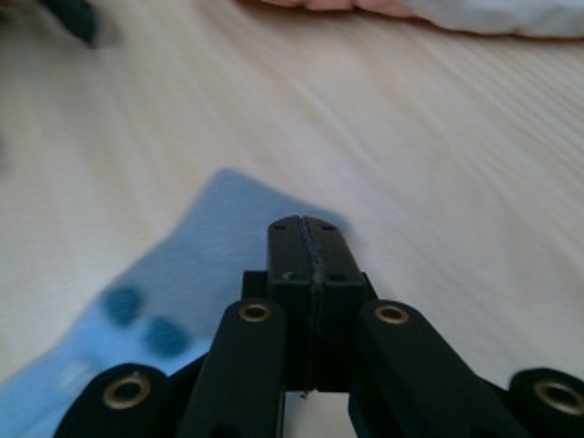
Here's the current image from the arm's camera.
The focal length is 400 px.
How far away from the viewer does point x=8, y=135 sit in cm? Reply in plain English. Measured from the camera, point x=8, y=135 is 17.9 centimetres away.
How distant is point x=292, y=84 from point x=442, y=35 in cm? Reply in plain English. distance from point x=442, y=35 to point x=292, y=84 is roughly 7.9 centimetres
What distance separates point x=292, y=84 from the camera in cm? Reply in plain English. Measured from the camera, point x=292, y=84 is 18.7 centimetres away.
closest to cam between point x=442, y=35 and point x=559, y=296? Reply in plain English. Between point x=559, y=296 and point x=442, y=35, the nearer to the camera turns out to be point x=559, y=296.
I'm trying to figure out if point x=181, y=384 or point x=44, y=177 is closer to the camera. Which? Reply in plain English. From the camera's viewpoint, the closer of point x=181, y=384 and point x=44, y=177 is point x=181, y=384.
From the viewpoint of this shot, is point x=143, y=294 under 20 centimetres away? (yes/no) yes
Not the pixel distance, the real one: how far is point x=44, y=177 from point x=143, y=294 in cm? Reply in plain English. Between point x=44, y=177 and point x=143, y=294, the distance is 7.6 centimetres.
